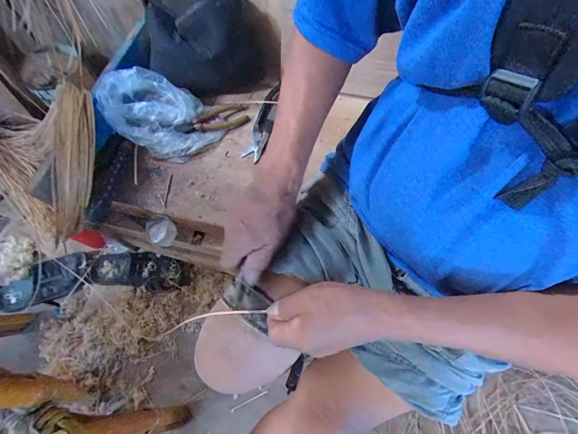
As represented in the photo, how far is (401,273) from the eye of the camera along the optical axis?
1.111 ft

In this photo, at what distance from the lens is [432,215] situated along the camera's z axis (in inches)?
9.85

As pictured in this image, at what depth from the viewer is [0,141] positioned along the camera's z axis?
975 millimetres

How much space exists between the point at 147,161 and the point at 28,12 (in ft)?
2.08

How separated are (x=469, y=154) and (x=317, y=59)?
0.600 feet

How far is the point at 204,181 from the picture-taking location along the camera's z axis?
1.811ft

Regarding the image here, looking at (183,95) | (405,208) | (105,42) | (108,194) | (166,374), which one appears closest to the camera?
(405,208)

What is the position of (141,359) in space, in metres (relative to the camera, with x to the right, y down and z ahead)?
(-0.357, 0.345, 0.686)

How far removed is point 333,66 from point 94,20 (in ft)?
2.77

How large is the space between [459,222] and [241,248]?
20.5 centimetres

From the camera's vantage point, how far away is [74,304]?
754 millimetres

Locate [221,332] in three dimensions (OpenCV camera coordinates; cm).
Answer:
(-7.4, 12.7, 31.0)

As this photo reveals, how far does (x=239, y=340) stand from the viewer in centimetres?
30.5

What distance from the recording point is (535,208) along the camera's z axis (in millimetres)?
213

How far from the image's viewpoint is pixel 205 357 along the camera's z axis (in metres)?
0.31

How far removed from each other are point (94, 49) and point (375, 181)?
97.6cm

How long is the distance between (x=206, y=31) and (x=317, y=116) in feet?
1.31

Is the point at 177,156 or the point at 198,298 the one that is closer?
the point at 177,156

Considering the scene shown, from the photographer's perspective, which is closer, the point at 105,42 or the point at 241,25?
the point at 241,25

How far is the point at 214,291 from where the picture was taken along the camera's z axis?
72.9 cm

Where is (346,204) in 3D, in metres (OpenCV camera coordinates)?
(0.069, -0.015, 0.343)

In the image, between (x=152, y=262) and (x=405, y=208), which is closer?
(x=405, y=208)

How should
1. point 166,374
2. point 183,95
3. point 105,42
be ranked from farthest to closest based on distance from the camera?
1. point 105,42
2. point 166,374
3. point 183,95
